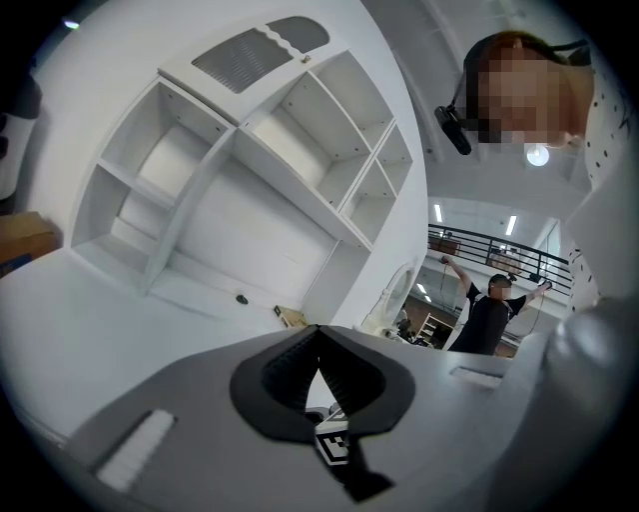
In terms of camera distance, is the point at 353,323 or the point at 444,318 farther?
the point at 444,318

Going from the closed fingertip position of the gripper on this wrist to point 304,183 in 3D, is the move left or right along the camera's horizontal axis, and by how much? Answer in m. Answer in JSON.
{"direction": "left", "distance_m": 0.051}

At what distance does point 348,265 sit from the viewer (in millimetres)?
746

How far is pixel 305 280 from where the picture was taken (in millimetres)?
826

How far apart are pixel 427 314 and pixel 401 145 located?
7.572 meters

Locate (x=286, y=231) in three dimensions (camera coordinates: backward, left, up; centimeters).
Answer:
(-69.0, 15.2, 9.6)

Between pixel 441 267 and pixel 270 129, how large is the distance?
14.373 feet

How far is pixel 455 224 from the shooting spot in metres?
4.245

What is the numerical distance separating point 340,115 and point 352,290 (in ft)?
2.379

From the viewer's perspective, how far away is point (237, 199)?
534 millimetres

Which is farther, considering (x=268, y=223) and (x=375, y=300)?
(x=375, y=300)

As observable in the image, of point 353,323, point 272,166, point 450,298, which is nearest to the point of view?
point 272,166

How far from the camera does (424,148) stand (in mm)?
3442

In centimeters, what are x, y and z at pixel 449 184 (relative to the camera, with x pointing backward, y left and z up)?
(-358.2, -407.6, 210.1)

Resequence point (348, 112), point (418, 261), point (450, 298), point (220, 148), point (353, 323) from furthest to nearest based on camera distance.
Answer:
point (450, 298)
point (418, 261)
point (353, 323)
point (348, 112)
point (220, 148)

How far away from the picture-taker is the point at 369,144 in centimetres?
57.0

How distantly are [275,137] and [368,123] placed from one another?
1.711 ft

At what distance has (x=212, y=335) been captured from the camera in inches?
12.87

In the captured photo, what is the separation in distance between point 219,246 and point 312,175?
51.6cm

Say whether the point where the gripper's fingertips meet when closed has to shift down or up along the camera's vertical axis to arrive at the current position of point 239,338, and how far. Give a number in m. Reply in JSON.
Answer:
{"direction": "down", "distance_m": 0.207}

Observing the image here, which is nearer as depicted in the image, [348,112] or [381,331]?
[348,112]

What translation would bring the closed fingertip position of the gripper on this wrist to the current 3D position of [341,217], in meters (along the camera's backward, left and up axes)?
(-0.418, -0.075, 0.177)

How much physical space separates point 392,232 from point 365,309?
28.85 inches

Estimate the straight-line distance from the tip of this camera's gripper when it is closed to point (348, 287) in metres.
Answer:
0.601

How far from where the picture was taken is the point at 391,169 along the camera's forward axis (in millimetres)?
805

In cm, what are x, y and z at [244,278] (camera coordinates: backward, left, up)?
(-62.5, 33.2, -11.8)

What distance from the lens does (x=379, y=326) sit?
130.5cm
